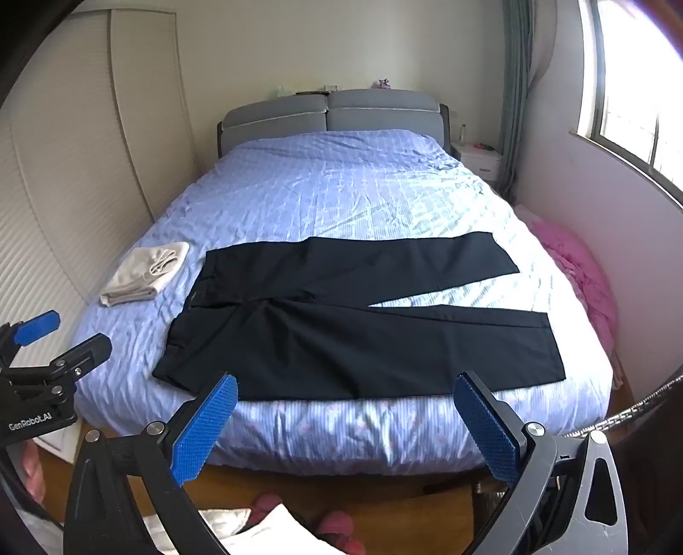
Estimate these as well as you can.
Guess how far the spot at <446, 375> is from the lens.
(1) 0.32 meters
(2) 0.45 meters
2
What's the depth of the spot at <407, 316> in this frame?
(1) 1.06 meters
(2) 0.54 meters
2
How much further away from here is the spot at <433, 103> than the spot at <532, 238>?
(1) 1.38 meters
(2) 0.83 meters
2
Depth reading at the spot at <308, 400>?
(1) 0.45 meters
(2) 0.30 meters
1
Quick check: how far is the spot at <308, 400> from the spot at <446, 375>?
(1) 0.13 meters
(2) 0.26 meters
2
In this picture, how far from the camera is the spot at <410, 458>?
(1) 0.67 meters
(2) 1.07 meters
(3) 0.26 meters
(4) 0.42 meters
4
distance camera the spot at <464, 97>
(1) 1.65 meters
(2) 2.88 meters
(3) 5.02 meters
(4) 0.95 meters
1
So how far is the spot at <464, 97> from the spot at <410, 458>?
(1) 2.56 meters
(2) 11.41 meters
(3) 24.07 meters
(4) 5.40 meters
1
